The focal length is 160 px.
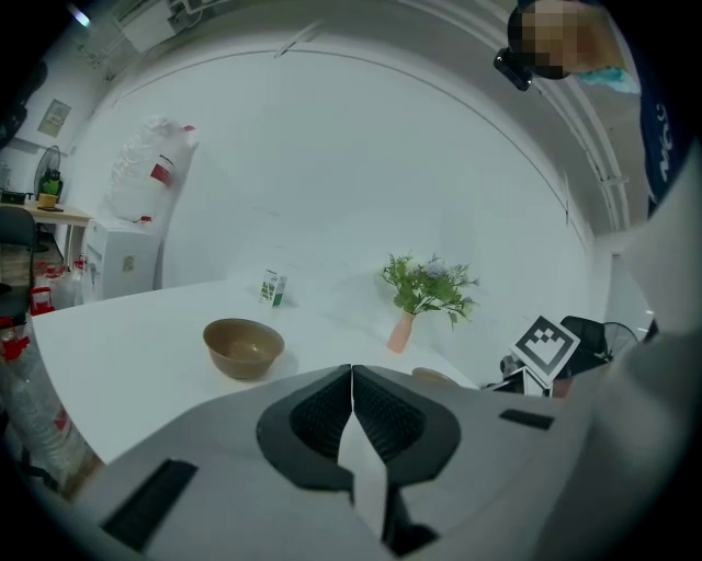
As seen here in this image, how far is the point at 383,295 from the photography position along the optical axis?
624 millimetres

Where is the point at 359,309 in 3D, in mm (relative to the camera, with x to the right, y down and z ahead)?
(34, 104, 620)

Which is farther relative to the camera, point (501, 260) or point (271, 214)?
point (501, 260)

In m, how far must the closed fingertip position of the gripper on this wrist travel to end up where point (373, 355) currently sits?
0.34

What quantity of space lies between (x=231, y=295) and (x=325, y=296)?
0.32m

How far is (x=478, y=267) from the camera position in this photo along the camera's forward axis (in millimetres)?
655

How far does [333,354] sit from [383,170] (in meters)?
0.67

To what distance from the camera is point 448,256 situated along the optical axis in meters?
0.63

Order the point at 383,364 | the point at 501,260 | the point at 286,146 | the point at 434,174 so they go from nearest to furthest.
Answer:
the point at 383,364 → the point at 286,146 → the point at 434,174 → the point at 501,260

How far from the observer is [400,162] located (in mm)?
579

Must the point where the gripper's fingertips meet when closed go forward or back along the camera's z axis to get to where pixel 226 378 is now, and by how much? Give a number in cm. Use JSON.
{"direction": "forward", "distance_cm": 6.5}

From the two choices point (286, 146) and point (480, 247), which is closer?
point (286, 146)

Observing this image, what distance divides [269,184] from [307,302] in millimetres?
482

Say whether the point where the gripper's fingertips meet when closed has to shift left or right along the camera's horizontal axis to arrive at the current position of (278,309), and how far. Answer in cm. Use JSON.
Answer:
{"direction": "left", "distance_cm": 23.5}

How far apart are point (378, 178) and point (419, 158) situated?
0.23 m

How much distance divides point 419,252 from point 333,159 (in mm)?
499

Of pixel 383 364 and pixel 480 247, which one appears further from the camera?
pixel 480 247

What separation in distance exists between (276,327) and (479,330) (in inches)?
35.19

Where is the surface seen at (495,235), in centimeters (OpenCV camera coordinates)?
(71.9, -23.5, 65.0)

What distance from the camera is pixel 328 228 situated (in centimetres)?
58.2

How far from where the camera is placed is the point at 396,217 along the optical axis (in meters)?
0.60

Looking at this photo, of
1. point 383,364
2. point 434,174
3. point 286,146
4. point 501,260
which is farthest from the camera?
point 501,260

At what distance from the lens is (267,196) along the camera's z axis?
548 millimetres

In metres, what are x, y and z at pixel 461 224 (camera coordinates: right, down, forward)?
(0.488, -0.257, 0.627)

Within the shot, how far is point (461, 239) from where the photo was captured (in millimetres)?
633

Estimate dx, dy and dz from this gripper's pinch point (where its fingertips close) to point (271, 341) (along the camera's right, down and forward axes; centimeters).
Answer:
(-13.6, 4.3, 13.7)

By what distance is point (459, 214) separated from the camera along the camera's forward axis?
2.040 ft
